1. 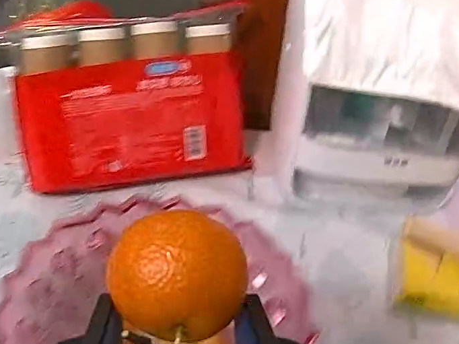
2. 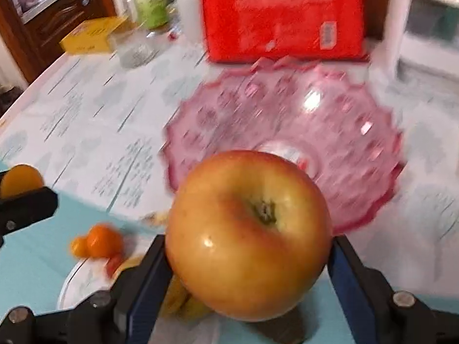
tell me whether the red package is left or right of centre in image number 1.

left

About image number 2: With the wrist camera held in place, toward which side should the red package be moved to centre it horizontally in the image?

left

